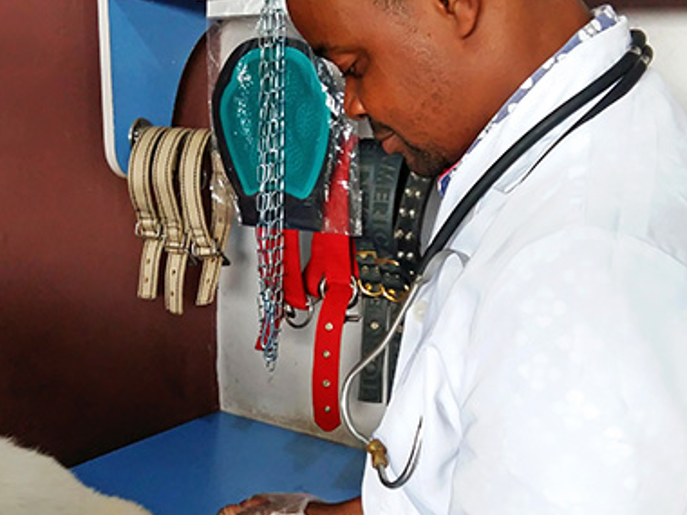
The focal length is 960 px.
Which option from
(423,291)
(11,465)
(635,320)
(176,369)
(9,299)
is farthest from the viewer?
(176,369)

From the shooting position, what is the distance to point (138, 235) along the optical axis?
1572 mm

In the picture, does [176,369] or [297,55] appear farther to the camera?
[176,369]

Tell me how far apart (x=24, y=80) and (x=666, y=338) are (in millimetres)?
1150

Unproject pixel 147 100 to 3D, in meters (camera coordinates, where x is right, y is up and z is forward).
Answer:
(-0.32, 0.26, 1.54)

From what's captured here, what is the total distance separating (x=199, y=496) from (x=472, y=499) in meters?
1.02

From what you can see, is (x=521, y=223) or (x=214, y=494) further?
(x=214, y=494)

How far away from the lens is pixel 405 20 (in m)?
0.66

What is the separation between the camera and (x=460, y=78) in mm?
680

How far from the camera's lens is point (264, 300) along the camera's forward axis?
138cm

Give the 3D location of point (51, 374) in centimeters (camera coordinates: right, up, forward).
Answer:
(-49, -20, 155)

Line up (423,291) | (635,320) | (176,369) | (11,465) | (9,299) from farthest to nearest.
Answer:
1. (176,369)
2. (9,299)
3. (11,465)
4. (423,291)
5. (635,320)

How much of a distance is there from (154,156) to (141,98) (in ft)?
0.44

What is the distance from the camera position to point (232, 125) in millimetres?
1359

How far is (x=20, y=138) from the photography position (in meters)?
1.45

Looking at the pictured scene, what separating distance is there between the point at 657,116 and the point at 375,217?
640mm

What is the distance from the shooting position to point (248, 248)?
69.2 inches

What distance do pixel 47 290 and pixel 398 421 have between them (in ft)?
3.19

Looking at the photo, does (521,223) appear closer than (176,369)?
Yes

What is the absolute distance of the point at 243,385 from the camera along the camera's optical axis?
73.6 inches

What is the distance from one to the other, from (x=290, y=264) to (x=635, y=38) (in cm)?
73

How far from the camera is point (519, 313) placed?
0.57 meters

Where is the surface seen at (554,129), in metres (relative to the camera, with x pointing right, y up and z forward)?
(0.14, 0.09, 0.66)
